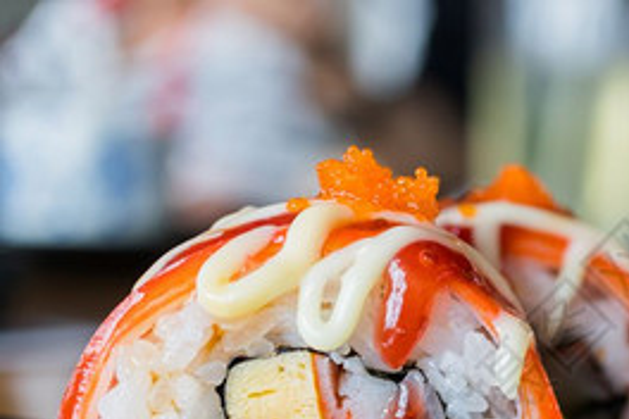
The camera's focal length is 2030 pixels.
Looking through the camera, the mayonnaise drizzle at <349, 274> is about 19.2 centimetres away.
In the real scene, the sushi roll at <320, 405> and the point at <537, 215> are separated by 4.9 centimetres, point to point.
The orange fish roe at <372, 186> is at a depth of 20.2 centimetres.
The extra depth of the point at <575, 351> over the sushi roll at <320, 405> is 3.9 centimetres.
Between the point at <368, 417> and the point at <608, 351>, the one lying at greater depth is the point at <608, 351>.
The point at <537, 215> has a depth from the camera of 23.3 centimetres.
